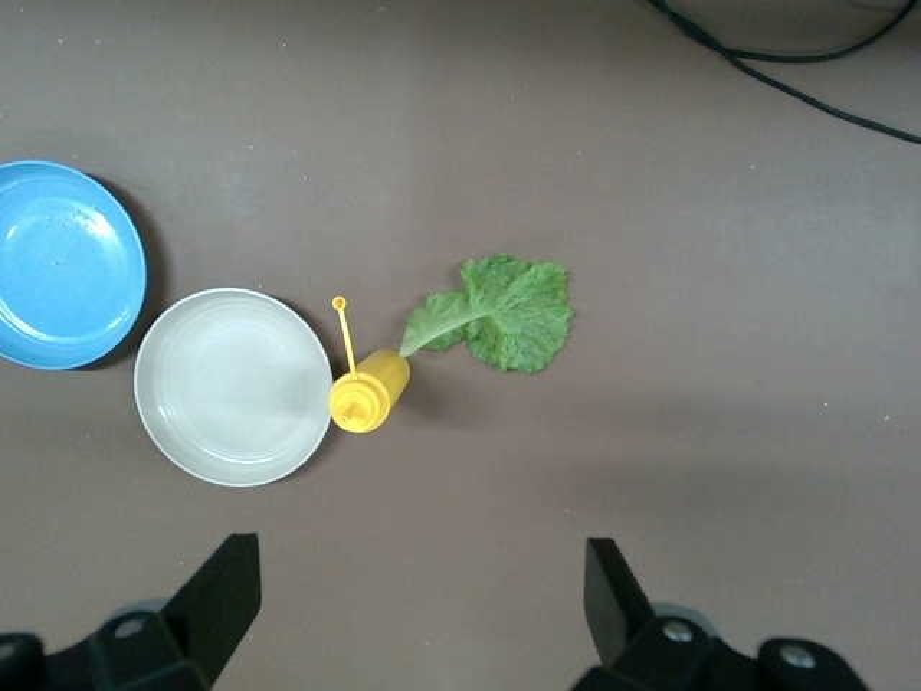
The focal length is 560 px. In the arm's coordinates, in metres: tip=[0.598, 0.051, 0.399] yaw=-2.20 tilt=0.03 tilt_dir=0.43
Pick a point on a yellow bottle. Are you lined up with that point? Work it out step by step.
Yellow bottle: at (363, 395)
Going straight down, the gripper lands at: (459, 366)
Error right in the image: about -0.067 m
Error up in the image: about -0.001 m
Image right, in the arm's axes = (cos(yaw), sin(yaw)) = (cos(-2.20), sin(-2.20)) = (-0.589, -0.808)
Image up, in the arm's axes = (-sin(yaw), cos(yaw)) = (0.808, -0.589)
Move = error right * image right + error up * image up = -0.067 * (-0.589, -0.808) + (-0.001) * (0.808, -0.589) = (0.039, 0.055) m
New position = tip + move = (0.598, 0.051) + (0.039, 0.055) = (0.637, 0.106) m
Length of the move = sqrt(0.039^2 + 0.055^2) = 0.067 m
Lined up (within 0.02 m)? 0.067 >= 0.02, so no
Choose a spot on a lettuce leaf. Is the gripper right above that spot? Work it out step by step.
Lettuce leaf: at (513, 313)
Going straight down, the gripper lands at: (459, 366)
Error right in the image: about 0.054 m
Error up in the image: about 0.054 m
Image right, in the arm's axes = (cos(yaw), sin(yaw)) = (cos(-2.20), sin(-2.20)) = (-0.589, -0.808)
Image up, in the arm's axes = (-sin(yaw), cos(yaw)) = (0.808, -0.589)
Move = error right * image right + error up * image up = 0.054 * (-0.589, -0.808) + 0.054 * (0.808, -0.589) = (0.012, -0.075) m
New position = tip + move = (0.598, 0.051) + (0.012, -0.075) = (0.610, -0.024) m
Length of the move = sqrt(0.012^2 + (-0.075)^2) = 0.076 m
Lined up (within 0.02 m)? 0.076 >= 0.02, so no
